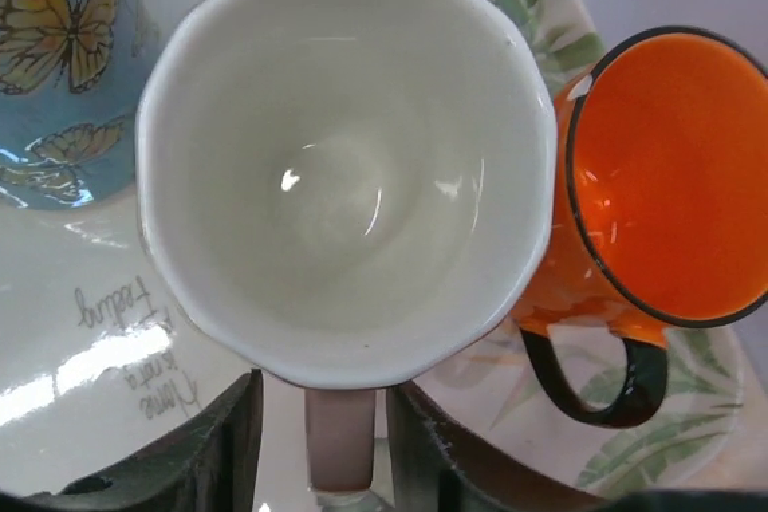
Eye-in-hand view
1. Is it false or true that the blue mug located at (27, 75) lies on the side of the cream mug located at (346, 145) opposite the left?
false
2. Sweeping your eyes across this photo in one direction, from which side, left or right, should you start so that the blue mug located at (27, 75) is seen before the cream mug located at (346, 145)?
left
